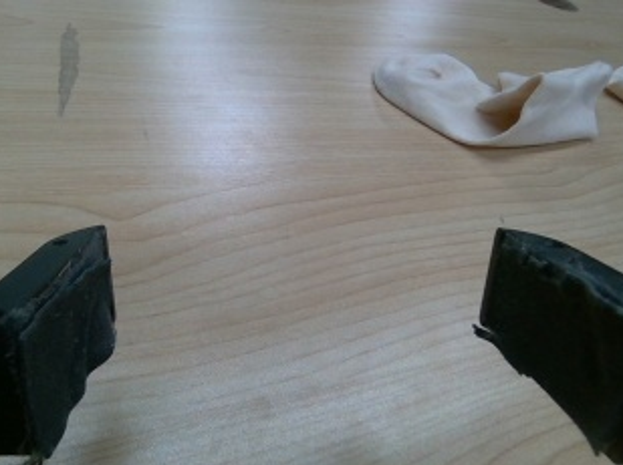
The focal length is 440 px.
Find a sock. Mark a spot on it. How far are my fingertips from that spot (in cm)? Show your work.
Where the fingertips would meet: pixel (291, 270), depth: about 11.4 cm
Sock: pixel (531, 113), depth: about 21.3 cm
Ahead = object depth - fingertip depth = 21.3 - 11.4 = 9.9 cm
Right of the fingertips: about 12.6 cm
Down from the fingertips: about -7.1 cm
Total distance = sqrt(ahead^2 + right^2 + down^2) = sqrt(9.9^2 + 12.6^2 + (-7.1)^2) = 17.5 cm
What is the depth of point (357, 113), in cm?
23.0
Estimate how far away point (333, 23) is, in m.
0.310
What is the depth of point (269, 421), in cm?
11.6
